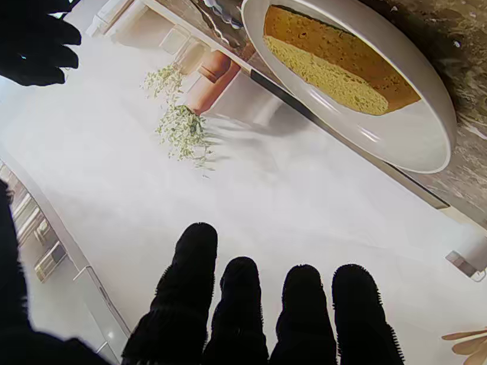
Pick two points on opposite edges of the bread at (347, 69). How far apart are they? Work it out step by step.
True span ~ 15.2 cm
Endpoints: (266, 17), (404, 106)
Span in pixels = sqrt((404 - 266)**2 + (106 - 17)**2) = 164 px
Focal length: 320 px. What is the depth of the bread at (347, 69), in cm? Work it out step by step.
Distance from the camera = focal length * true span / span in pixels = 320 * 15.2 / 164 = 29.7 cm
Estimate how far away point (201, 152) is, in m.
0.792
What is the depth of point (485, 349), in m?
0.517
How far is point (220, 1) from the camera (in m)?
0.435
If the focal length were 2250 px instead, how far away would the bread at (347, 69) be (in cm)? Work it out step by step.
Distance from the camera = focal length * true span / span in pixels = 2250 * 15.2 / 164 = 208.5 cm
